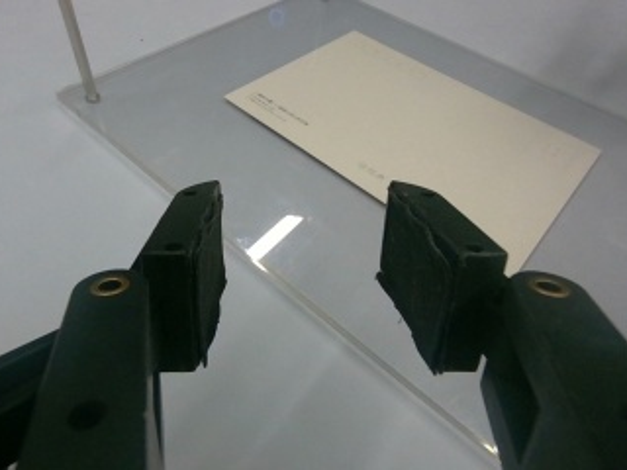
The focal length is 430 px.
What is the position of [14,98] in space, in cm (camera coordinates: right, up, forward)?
(-17.2, 7.8, 22.7)

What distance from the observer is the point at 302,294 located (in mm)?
172

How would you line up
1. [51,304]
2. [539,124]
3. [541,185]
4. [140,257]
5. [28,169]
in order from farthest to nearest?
[539,124] > [541,185] > [28,169] > [51,304] > [140,257]

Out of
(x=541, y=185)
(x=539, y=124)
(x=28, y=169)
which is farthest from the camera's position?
(x=539, y=124)

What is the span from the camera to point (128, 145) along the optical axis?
214 mm

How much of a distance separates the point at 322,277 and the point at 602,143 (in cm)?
20.4

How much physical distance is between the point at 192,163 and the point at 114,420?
0.178m

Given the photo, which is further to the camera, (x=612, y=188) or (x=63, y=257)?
(x=612, y=188)

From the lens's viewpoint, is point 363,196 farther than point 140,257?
Yes

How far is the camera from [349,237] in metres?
0.194

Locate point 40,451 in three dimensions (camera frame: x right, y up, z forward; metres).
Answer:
(-0.030, -0.024, 0.044)

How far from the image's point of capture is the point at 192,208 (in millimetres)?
94

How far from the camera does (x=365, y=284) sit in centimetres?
17.9

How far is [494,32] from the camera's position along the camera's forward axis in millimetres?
354

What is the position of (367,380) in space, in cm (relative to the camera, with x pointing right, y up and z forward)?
(1.9, -5.2, 15.3)

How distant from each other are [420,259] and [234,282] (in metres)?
0.096

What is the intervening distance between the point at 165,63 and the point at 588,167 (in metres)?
0.261

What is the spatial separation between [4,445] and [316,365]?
0.108 metres

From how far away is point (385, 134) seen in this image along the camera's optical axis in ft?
0.808

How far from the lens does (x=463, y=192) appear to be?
22.4 cm

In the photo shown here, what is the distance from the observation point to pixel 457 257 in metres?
0.081

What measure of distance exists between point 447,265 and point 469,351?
0.060 feet
